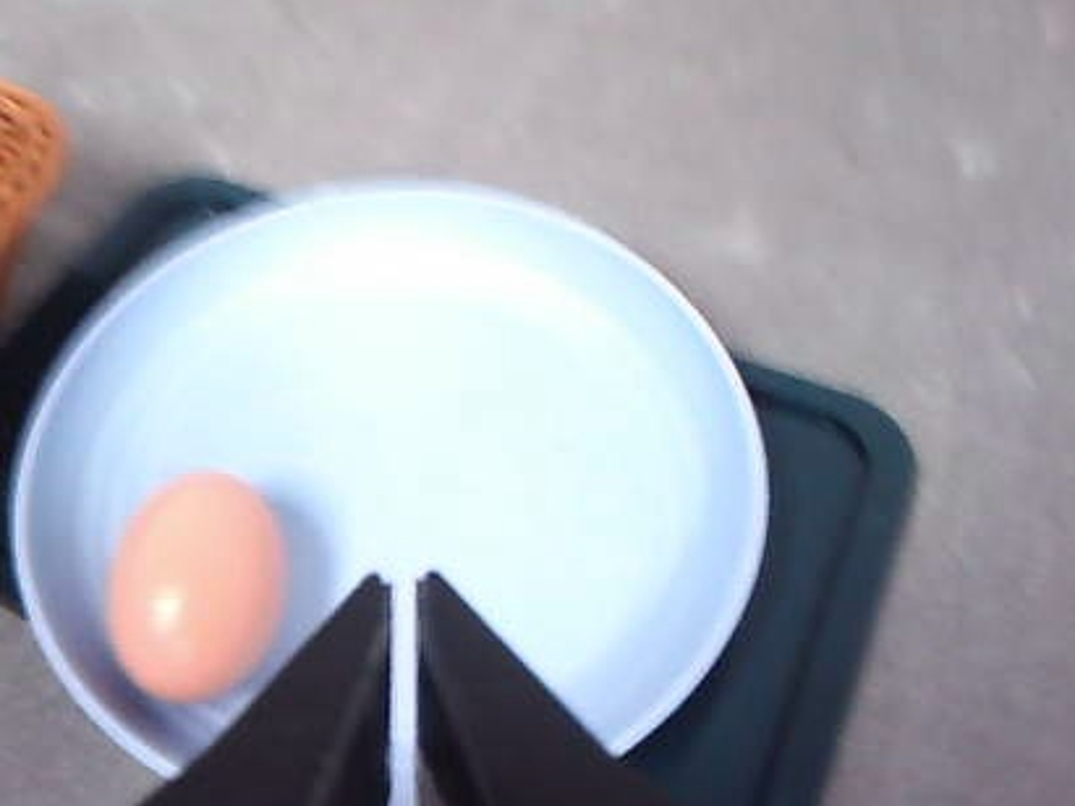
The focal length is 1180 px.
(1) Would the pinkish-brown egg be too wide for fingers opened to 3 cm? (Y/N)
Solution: Y.
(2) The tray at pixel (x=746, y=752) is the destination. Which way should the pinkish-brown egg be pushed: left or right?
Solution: Right.
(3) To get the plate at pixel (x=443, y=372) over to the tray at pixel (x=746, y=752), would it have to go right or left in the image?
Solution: Right.
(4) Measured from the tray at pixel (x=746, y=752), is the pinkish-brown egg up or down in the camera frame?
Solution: Up.
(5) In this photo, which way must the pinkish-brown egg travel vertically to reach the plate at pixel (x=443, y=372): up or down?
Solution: Up.
